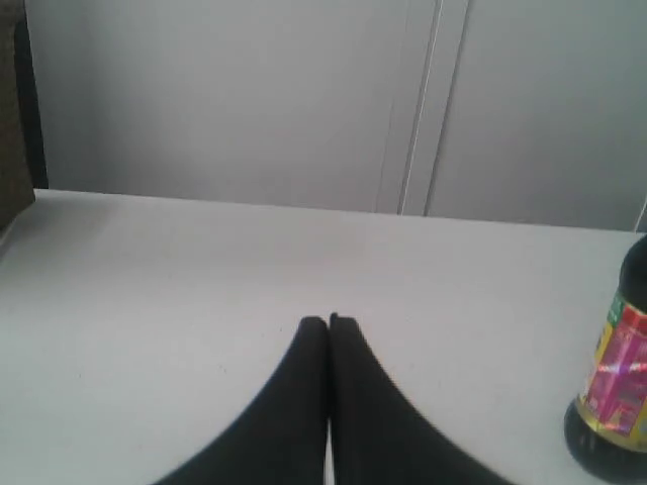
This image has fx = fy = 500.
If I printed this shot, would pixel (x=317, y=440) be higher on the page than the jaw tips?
no
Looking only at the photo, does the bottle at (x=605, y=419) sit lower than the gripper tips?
yes
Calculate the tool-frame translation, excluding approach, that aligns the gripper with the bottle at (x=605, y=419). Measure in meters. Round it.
0.19 m to the right and 0.17 m down
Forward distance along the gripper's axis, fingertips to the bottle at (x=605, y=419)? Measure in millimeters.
170 mm
